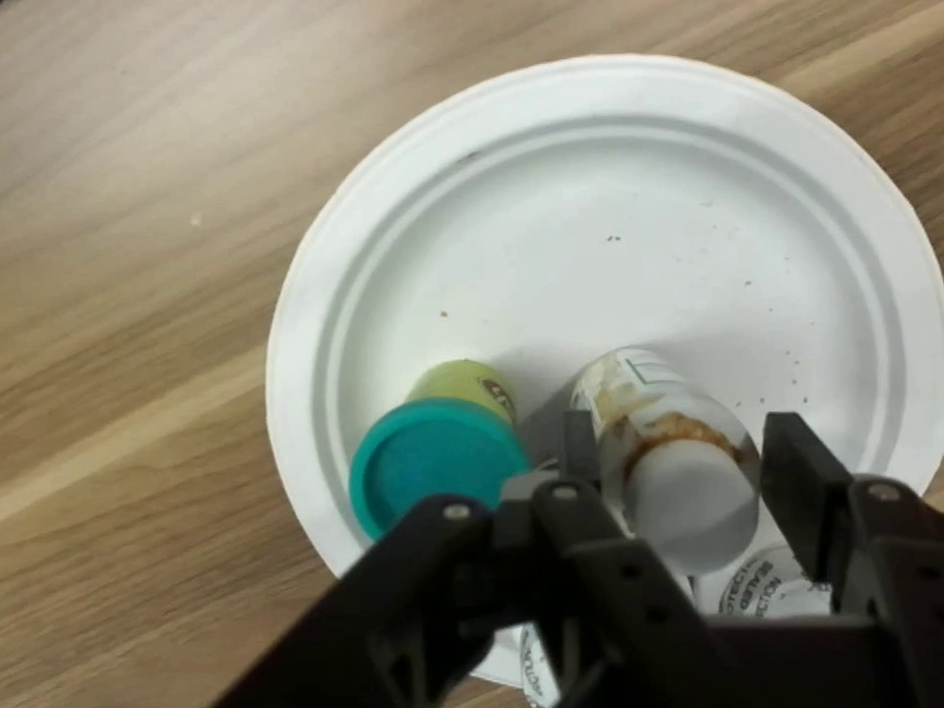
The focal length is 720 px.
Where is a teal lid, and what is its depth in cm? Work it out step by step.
Pixel: (441, 448)
Opposite edges: (350, 482), (515, 438)
Span in pixels = sqrt((515 - 350)**2 + (482 - 438)**2) = 171 px
True span ~ 4.7 cm
Depth = focal length * true span / span in pixels = 720 * 4.7 / 171 = 19.8 cm
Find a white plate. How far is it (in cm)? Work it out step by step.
Pixel: (619, 203)
Opposite edges: (270, 342), (930, 249)
Span in pixels = sqrt((930 - 270)**2 + (342 - 249)**2) = 667 px
True span ~ 20.2 cm
Depth = focal length * true span / span in pixels = 720 * 20.2 / 667 = 21.8 cm
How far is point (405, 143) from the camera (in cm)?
20.0
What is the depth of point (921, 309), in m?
0.224
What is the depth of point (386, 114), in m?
0.217
